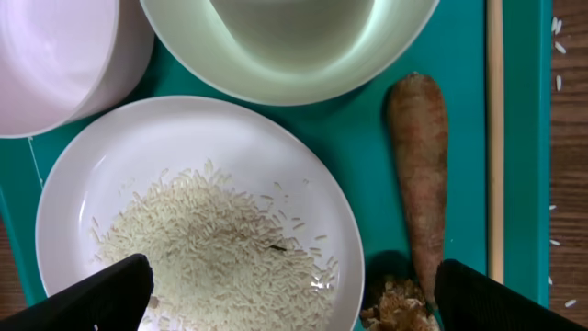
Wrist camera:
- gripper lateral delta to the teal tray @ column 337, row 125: Right 1.0 in.
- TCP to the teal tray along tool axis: 3.4 in.
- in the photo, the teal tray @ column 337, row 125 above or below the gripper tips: Above.
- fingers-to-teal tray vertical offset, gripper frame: Up 0.8 in.
